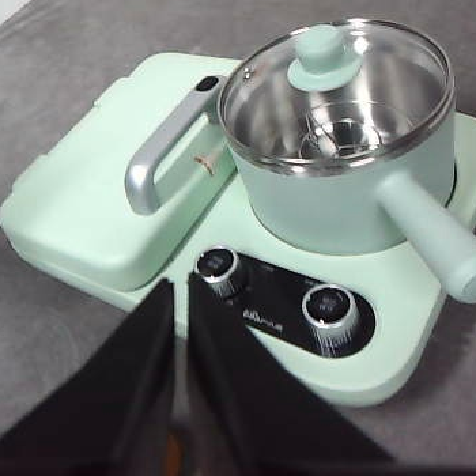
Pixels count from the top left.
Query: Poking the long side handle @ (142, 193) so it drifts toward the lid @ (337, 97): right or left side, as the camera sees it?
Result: left
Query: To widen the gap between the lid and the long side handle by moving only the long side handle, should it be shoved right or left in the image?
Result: left
